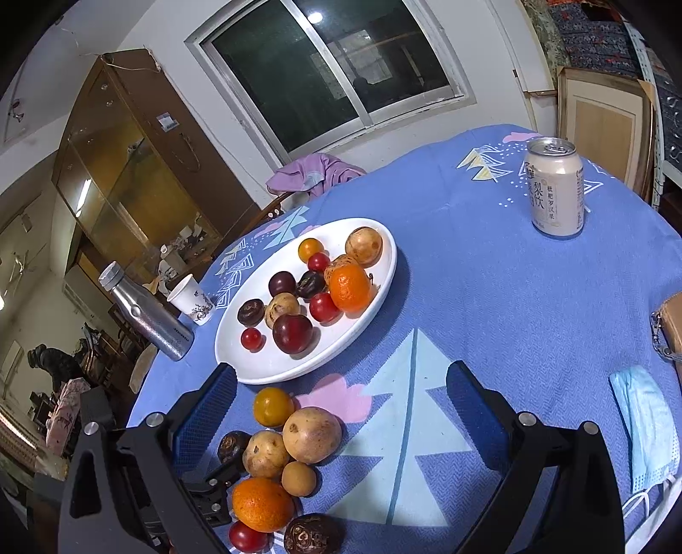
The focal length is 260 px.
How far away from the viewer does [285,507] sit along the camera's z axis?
136mm

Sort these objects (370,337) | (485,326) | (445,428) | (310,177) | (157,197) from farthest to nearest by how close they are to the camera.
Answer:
(157,197) → (310,177) → (370,337) → (485,326) → (445,428)

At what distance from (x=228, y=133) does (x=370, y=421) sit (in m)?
1.579

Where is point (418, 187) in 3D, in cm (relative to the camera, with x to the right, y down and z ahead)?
(12.7, -17.3, 40.4)

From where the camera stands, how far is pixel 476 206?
0.977ft

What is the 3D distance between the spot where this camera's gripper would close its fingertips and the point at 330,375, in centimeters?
11.5

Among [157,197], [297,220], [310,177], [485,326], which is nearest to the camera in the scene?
[485,326]

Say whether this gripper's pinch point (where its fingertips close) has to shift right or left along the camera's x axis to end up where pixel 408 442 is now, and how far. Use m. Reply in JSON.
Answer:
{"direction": "right", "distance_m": 0.045}

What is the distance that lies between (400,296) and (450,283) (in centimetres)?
5.2

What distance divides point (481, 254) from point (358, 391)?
0.182 metres

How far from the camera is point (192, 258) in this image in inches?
50.05

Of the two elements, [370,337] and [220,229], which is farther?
[220,229]

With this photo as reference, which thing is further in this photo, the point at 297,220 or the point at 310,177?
the point at 310,177

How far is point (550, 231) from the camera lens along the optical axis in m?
0.199

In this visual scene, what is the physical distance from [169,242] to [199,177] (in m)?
0.782

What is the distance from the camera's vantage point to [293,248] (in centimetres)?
40.9

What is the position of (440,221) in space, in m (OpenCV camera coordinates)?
(0.126, -0.089, 0.314)

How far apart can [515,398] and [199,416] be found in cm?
18.1

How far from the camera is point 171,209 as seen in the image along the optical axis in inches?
56.36

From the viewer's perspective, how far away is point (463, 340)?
19.2 centimetres

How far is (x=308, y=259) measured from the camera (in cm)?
34.2

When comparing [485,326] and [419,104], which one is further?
[419,104]

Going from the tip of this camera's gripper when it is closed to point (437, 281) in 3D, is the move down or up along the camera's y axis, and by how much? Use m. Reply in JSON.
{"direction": "up", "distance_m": 0.046}

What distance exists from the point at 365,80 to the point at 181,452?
154.3 centimetres

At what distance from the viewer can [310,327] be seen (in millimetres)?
256

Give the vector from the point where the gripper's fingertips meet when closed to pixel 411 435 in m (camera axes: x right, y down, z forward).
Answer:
(0.047, 0.066, 0.032)

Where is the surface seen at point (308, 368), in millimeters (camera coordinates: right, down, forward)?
(-29, 68, 221)
